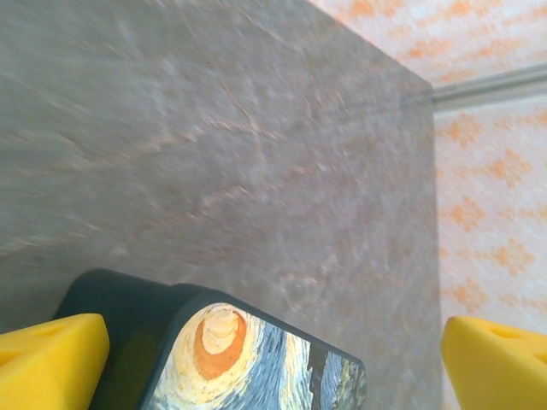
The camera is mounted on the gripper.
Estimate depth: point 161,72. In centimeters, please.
Approximately 16.5 cm.
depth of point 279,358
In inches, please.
The depth is 4.7 in.
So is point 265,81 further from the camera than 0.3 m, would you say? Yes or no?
No
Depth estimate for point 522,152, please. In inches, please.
Maybe 20.3 in.
